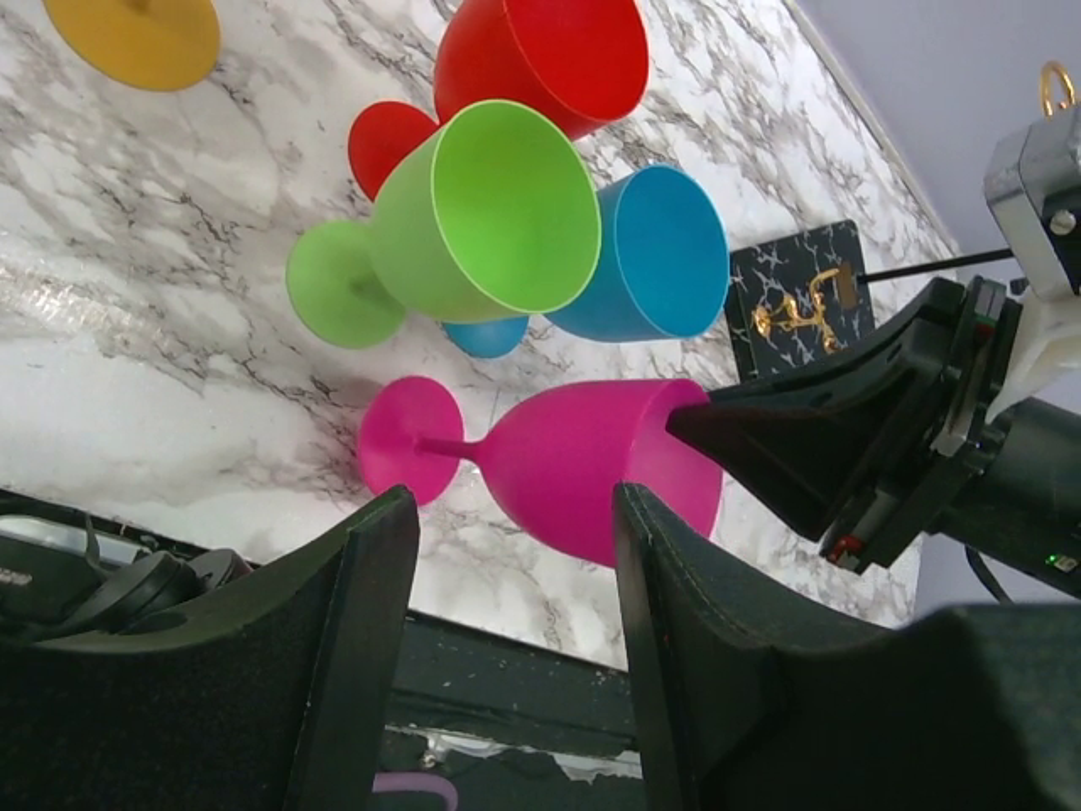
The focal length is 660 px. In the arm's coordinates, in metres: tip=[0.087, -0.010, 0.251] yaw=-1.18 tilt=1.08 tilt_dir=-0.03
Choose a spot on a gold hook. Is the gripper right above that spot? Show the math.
Gold hook: at (1053, 71)
Spot straight below the gripper: (239, 474)
Offset right in the image ≈ 0.372 m
Offset up in the image ≈ 0.229 m
Image right, in the arm's axes = (cos(yaw), sin(yaw)) = (cos(-1.18), sin(-1.18)) = (0.381, -0.925)
Image up, in the arm's axes = (-sin(yaw), cos(yaw)) = (0.925, 0.381)
Move = offset right · image right + offset up · image up = 0.372 · (0.381, -0.925) + 0.229 · (0.925, 0.381) = (0.354, -0.257) m
New position = tip + move = (0.087, -0.010) + (0.354, -0.257) = (0.441, -0.267) m
Distance to move = √(0.354² + (-0.257)²) = 0.437 m
Lined up (within 0.02 m)? 0.437 ≥ 0.02, so no
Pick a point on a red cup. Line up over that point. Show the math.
Red cup: at (564, 58)
Spot straight below the gripper: (239, 474)
Offset right in the image ≈ 0.115 m
Offset up in the image ≈ 0.205 m
Image right, in the arm's axes = (cos(yaw), sin(yaw)) = (cos(-1.18), sin(-1.18)) = (0.381, -0.925)
Image up, in the arm's axes = (-sin(yaw), cos(yaw)) = (0.925, 0.381)
Move = offset right · image right + offset up · image up = 0.115 · (0.381, -0.925) + 0.205 · (0.925, 0.381) = (0.233, -0.028) m
New position = tip + move = (0.087, -0.010) + (0.233, -0.028) = (0.320, -0.038) m
Distance to move = √(0.233² + (-0.028)²) = 0.235 m
Already lined up (within 0.02 m)? 0.235 ≥ 0.02, so no
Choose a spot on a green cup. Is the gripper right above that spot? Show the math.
Green cup: at (482, 232)
Spot straight below the gripper: (239, 474)
Offset right in the image ≈ 0.084 m
Offset up in the image ≈ 0.117 m
Image right, in the arm's axes = (cos(yaw), sin(yaw)) = (cos(-1.18), sin(-1.18)) = (0.381, -0.925)
Image up, in the arm's axes = (-sin(yaw), cos(yaw)) = (0.925, 0.381)
Move = offset right · image right + offset up · image up = 0.084 · (0.381, -0.925) + 0.117 · (0.925, 0.381) = (0.140, -0.033) m
New position = tip + move = (0.087, -0.010) + (0.140, -0.033) = (0.227, -0.043) m
Distance to move = √(0.140² + (-0.033)²) = 0.144 m
Lined up (within 0.02 m)? 0.144 ≥ 0.02, so no
